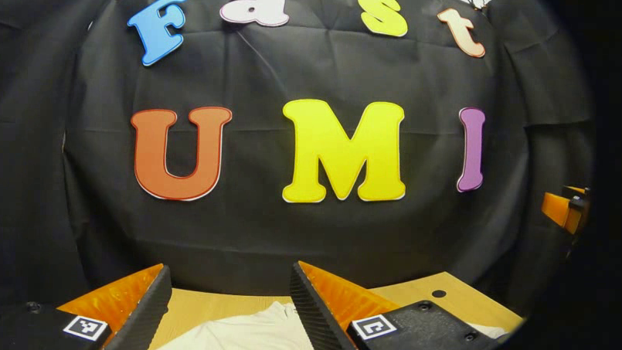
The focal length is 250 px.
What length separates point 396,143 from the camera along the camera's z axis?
65.9 centimetres

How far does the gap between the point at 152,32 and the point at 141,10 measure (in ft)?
0.530

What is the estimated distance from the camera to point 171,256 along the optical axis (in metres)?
0.596

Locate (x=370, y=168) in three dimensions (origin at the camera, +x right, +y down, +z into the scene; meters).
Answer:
(0.161, -0.017, 0.652)

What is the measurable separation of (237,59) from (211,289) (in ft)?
2.570

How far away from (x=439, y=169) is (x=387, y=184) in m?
0.189

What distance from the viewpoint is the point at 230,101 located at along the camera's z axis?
62.1 centimetres

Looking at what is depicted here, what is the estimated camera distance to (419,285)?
71.4cm

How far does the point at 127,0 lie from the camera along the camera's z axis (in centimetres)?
50.6

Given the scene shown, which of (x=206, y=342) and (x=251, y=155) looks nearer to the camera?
(x=206, y=342)

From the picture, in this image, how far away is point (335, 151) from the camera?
64.1 centimetres

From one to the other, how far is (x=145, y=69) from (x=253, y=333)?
2.981 ft

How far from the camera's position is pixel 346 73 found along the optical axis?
2.111 feet

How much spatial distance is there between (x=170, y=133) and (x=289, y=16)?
0.561 meters

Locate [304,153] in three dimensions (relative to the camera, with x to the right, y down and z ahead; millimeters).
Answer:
(-15, -62, 634)

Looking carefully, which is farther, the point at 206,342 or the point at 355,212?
the point at 355,212

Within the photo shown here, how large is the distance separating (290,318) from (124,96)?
88.6cm

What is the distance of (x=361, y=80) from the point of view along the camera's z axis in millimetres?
648

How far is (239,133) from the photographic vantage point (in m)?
0.624

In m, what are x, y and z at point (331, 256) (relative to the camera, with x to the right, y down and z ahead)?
(0.067, 0.251, 0.655)
